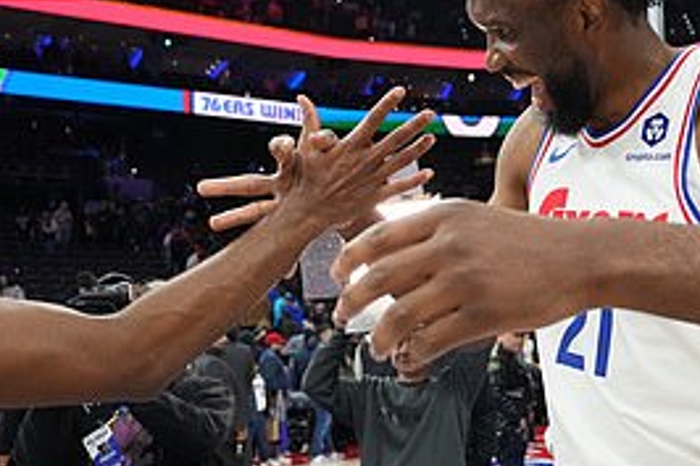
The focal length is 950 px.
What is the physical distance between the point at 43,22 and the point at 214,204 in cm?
548

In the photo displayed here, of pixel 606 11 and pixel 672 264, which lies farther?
pixel 606 11

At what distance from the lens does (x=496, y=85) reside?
1100 inches

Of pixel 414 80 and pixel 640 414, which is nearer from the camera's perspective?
pixel 640 414

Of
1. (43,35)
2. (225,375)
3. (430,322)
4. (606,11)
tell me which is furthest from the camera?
(43,35)

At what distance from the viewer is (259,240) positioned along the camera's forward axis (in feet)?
4.77

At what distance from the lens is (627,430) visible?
1.58 meters

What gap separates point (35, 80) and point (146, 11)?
2882 millimetres

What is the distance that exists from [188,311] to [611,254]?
0.66m

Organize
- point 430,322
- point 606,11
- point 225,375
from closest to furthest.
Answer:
point 430,322, point 606,11, point 225,375

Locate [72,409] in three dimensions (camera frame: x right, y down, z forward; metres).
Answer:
(-0.92, 0.59, 3.15)

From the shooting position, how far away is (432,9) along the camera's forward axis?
1121 inches

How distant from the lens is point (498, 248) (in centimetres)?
87

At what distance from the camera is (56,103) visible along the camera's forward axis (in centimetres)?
2323

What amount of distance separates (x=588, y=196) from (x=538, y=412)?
40.5 ft

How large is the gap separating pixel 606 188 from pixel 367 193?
0.42 metres

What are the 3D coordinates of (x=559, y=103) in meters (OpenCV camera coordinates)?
(0.39, -0.23, 1.77)

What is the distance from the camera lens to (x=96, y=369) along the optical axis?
4.23ft

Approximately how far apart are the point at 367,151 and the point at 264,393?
10763 millimetres

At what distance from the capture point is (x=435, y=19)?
28.2 metres

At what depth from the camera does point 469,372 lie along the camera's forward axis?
13.8 feet

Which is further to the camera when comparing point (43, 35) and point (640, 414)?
point (43, 35)

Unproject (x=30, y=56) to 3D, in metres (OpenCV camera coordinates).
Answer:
(-6.95, -3.78, 21.59)
